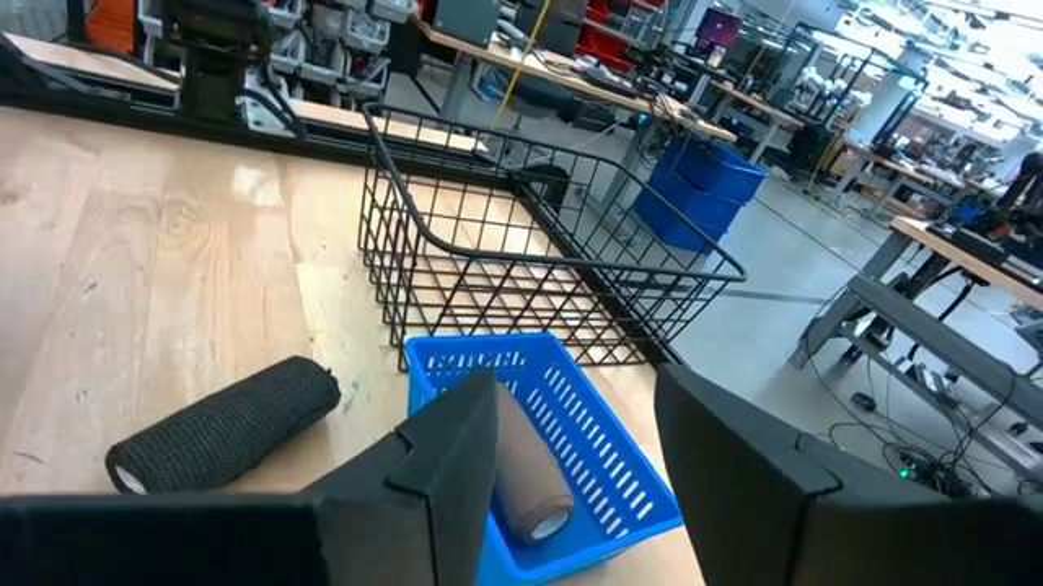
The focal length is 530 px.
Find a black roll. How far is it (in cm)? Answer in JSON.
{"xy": [193, 453], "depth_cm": 23.7}
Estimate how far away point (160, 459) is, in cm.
22.8
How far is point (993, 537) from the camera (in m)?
0.04
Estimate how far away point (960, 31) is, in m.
4.09
